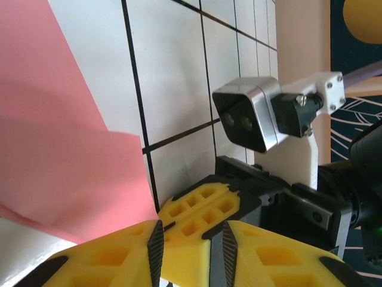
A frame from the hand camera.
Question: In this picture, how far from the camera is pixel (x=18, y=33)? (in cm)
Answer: Around 8.5 cm.

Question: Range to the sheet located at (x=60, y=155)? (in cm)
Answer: Around 9.9 cm.

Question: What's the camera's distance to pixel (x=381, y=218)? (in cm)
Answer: Around 18.3 cm.

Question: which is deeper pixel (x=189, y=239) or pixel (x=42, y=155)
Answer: Pixel (x=189, y=239).

